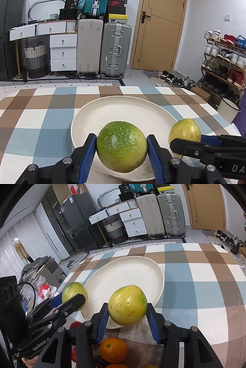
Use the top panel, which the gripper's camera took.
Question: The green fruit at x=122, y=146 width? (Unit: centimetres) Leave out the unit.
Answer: 4.4

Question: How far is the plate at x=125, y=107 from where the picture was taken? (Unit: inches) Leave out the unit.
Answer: 12.4

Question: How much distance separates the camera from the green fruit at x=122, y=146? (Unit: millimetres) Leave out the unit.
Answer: 93

